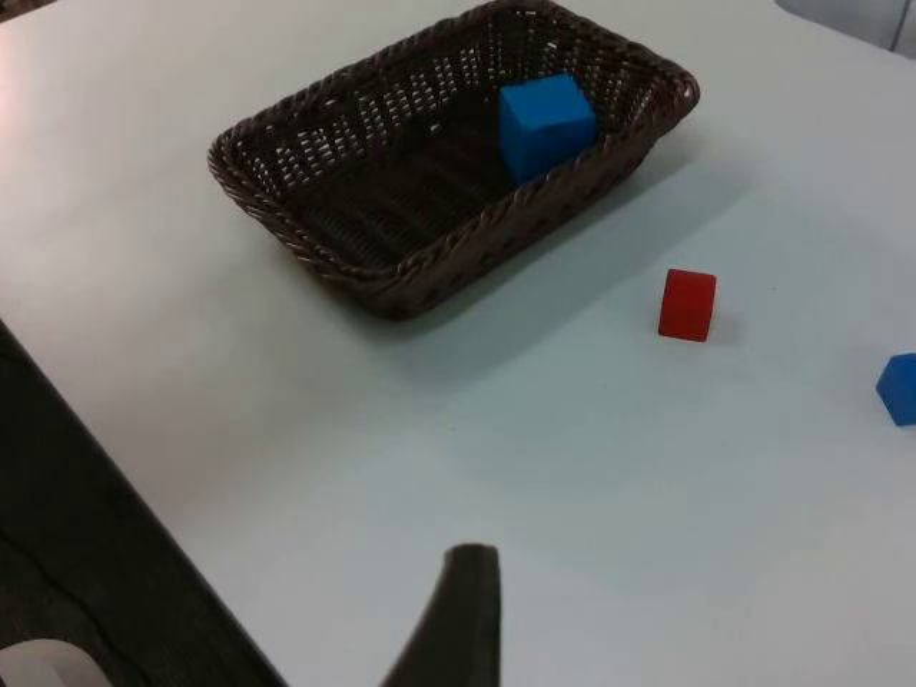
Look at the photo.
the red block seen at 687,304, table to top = 0.031 m
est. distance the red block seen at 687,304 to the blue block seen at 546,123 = 0.153 m
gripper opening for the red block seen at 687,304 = 0.028 m
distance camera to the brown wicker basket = 0.625 m
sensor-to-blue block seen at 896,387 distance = 0.468 m
